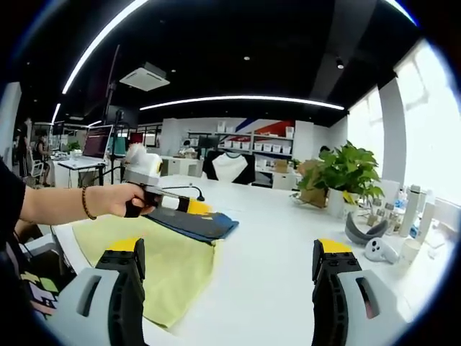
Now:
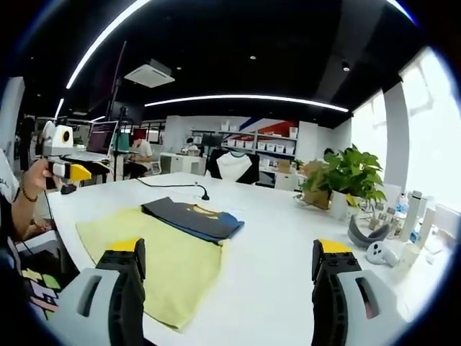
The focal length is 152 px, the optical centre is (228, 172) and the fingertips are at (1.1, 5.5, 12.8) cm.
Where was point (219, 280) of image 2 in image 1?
[212, 279]
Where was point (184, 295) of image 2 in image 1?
[176, 295]
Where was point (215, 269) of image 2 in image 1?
[207, 269]
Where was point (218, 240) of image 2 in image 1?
[211, 240]
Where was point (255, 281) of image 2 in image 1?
[248, 281]
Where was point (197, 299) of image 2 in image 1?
[189, 298]
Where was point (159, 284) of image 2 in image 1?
[152, 284]
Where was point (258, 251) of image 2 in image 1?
[253, 250]
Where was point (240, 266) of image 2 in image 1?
[233, 266]
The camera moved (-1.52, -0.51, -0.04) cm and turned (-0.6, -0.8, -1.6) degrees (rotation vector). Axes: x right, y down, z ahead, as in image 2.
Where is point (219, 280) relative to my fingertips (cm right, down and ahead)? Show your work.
In image 1: (212, 279)
Lens distortion: too large to triangulate
Depth ≈ 22.5 cm
Right of the camera ≈ -1.6 cm
Down from the camera ≈ 19.4 cm
Offset = (right, down, depth) - fingertips = (-1.6, 19.4, 22.5) - (1.1, 5.5, 12.8) = (-2.7, 13.9, 9.7) cm
Between the fingers? no
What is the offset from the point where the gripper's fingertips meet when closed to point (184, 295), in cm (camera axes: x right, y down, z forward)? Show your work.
In image 1: (176, 295)
Lens distortion: too large to triangulate
Depth ≈ 17.4 cm
Right of the camera ≈ -6.9 cm
Down from the camera ≈ 19.3 cm
Offset = (right, down, depth) - fingertips = (-6.9, 19.3, 17.4) - (1.1, 5.5, 12.8) = (-8.0, 13.8, 4.6) cm
Between the fingers? no
